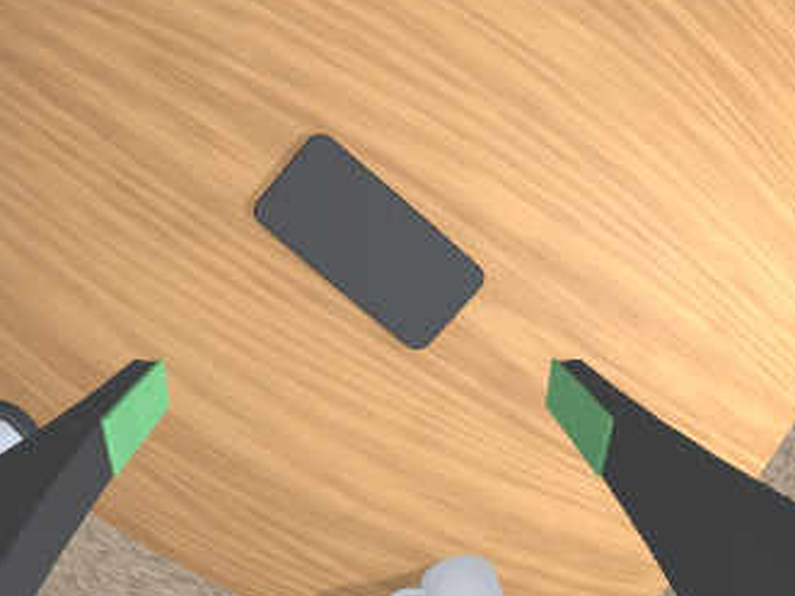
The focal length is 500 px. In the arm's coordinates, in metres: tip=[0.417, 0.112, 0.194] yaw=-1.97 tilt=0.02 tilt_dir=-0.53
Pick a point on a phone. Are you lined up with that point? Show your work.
Phone: at (368, 242)
Going straight down, the gripper lands at: (356, 247)
Offset right in the picture ≈ 0.008 m
Offset up in the picture ≈ 0.003 m
Picture right, in the arm's axes = (cos(yaw), sin(yaw)) = (cos(-1.97), sin(-1.97)) = (-0.389, -0.921)
Picture up, in the arm's axes = (-sin(yaw), cos(yaw)) = (0.921, -0.389)
Move = offset right * picture right + offset up * picture up = 0.008 * (-0.389, -0.921) + 0.003 * (0.921, -0.389) = (0.000, -0.009) m
Target = tip + move = (0.417, 0.112) + (0.000, -0.009) = (0.417, 0.103) m
Distance to move = sqrt(0.000^2 + (-0.009)^2) = 0.009 m
Lined up (within 0.02 m)? 0.009 < 0.02, so yes
